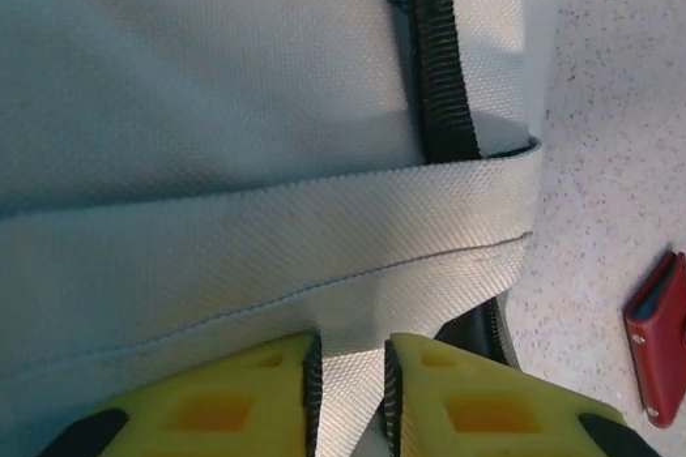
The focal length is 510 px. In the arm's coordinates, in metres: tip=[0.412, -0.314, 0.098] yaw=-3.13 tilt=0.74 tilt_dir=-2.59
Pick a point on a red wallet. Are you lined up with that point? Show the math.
Red wallet: pixel (665, 336)
Going straight down, the gripper lands at: (346, 354)
Error right in the image ≈ 0.307 m
Error up in the image ≈ -0.103 m (measured parallel to the ground, though from here the point appears above the landing spot)
Image right, in the arm's axes = (cos(yaw), sin(yaw)) = (cos(-3.13), sin(-3.13)) = (-1.000, -0.012)
Image up, in the arm's axes = (-sin(yaw), cos(yaw)) = (0.012, -1.000)
Move = error right · image right + error up · image up = 0.307 · (-1.000, -0.012) + (-0.103) · (0.012, -1.000) = (-0.308, 0.099) m
Goal = tip + move = (0.412, -0.314) + (-0.308, 0.099) = (0.104, -0.215) m
Distance to move = √((-0.308)² + 0.099²) = 0.324 m
Lined up (within 0.02 m)? 0.324 ≥ 0.02, so no
